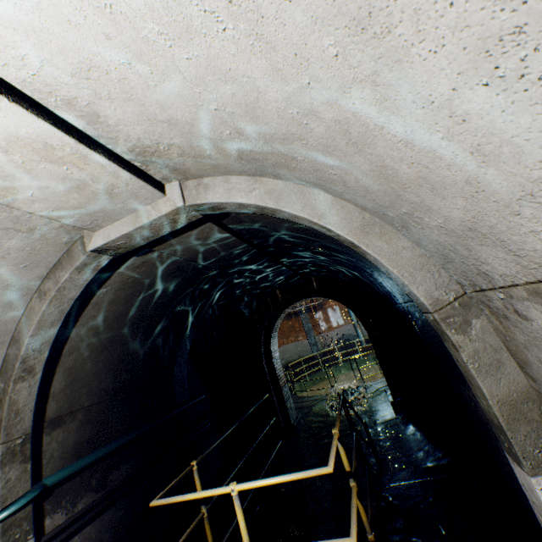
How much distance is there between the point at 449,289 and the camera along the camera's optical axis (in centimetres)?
165

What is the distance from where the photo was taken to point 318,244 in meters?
4.05

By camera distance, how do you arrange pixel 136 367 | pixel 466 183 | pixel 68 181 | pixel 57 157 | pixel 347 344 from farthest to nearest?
pixel 347 344 > pixel 136 367 > pixel 68 181 > pixel 57 157 > pixel 466 183

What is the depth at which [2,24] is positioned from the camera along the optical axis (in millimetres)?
1060

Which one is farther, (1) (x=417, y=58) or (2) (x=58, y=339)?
(2) (x=58, y=339)

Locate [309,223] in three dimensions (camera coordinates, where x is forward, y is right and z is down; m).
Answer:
(2.09, 0.30, -0.37)

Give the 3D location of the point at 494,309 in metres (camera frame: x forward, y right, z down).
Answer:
(1.40, 1.16, 0.20)

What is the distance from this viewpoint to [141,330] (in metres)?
4.38

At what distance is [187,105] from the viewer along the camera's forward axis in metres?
1.42

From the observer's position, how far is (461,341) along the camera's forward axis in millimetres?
1590

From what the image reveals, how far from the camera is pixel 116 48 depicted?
1133 millimetres

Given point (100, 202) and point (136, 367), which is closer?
point (100, 202)

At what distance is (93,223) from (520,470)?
344 cm

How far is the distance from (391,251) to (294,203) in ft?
2.50

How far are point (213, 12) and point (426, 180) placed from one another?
946mm

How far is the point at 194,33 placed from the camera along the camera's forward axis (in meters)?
0.97

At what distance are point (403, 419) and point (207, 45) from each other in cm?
874

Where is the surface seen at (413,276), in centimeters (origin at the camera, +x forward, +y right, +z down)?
(171, 90, 3)

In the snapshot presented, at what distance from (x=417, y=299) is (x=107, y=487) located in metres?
4.50

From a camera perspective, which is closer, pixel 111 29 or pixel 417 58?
pixel 417 58

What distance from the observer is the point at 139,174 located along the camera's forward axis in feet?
6.77

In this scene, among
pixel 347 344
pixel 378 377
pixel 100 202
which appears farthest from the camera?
pixel 347 344

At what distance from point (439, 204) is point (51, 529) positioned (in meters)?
4.70
